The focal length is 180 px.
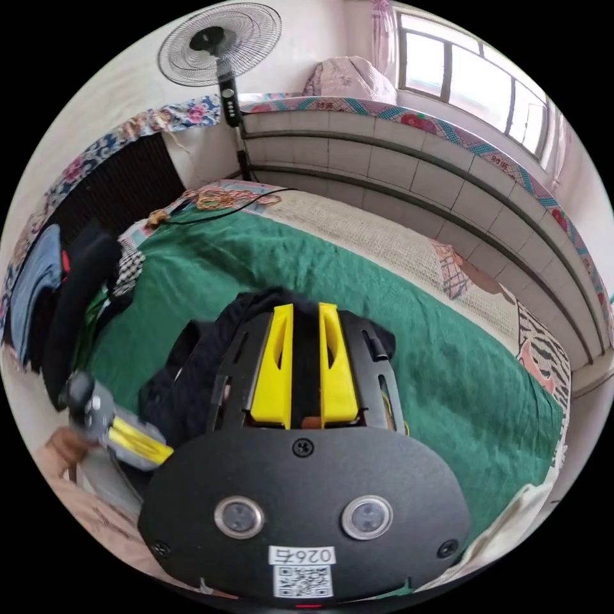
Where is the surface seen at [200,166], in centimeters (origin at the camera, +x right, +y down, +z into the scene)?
(-68.0, -91.0, 78.9)

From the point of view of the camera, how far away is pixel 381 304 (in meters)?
0.368

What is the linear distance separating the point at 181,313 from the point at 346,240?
19.61 inches

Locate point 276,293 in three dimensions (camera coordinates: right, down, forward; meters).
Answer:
(-0.063, -0.035, 0.352)

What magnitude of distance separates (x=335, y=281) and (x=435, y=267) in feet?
1.065

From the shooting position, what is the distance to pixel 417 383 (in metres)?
0.296

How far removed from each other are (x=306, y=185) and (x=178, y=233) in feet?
3.015

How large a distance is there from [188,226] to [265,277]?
456 millimetres

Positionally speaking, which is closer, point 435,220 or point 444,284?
point 444,284

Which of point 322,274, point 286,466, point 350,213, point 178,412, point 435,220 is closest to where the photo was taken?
point 286,466

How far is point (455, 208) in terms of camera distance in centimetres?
70.1

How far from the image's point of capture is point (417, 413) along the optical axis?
0.271m

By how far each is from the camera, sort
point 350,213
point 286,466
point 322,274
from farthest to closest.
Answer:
point 350,213, point 322,274, point 286,466

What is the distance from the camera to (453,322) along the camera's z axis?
341 mm

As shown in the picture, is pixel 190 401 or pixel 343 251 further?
pixel 343 251

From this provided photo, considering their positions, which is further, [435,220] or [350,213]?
[435,220]

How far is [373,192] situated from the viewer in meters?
0.910

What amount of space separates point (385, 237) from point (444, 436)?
0.547 m

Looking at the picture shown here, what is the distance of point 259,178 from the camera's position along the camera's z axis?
1166mm

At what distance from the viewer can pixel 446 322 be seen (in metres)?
0.341

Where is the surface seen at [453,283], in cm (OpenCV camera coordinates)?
(42.2, -8.0, 41.6)

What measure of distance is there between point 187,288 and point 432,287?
0.685 metres

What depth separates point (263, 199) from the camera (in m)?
0.625
